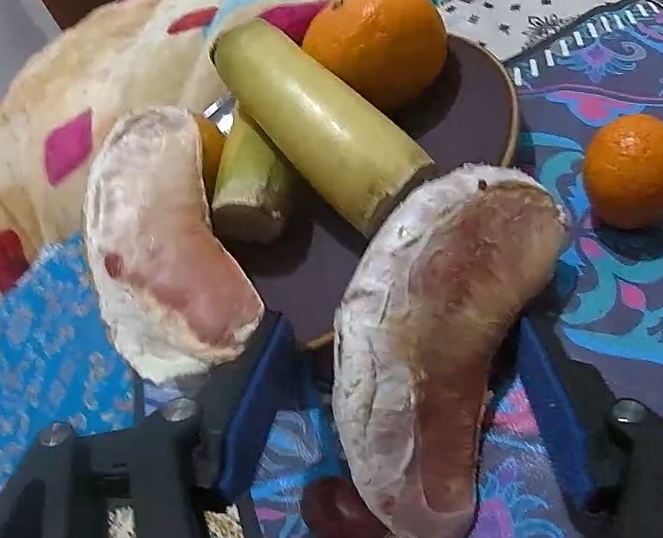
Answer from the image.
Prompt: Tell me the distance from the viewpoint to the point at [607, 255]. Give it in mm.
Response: approximately 124 mm

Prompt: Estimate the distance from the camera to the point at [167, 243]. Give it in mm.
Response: approximately 146 mm

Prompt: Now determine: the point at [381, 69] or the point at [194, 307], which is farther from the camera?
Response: the point at [381, 69]

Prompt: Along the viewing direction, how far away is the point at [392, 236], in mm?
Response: approximately 101 mm

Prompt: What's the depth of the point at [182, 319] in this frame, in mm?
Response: approximately 139 mm

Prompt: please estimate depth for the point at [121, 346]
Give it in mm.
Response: approximately 134 mm

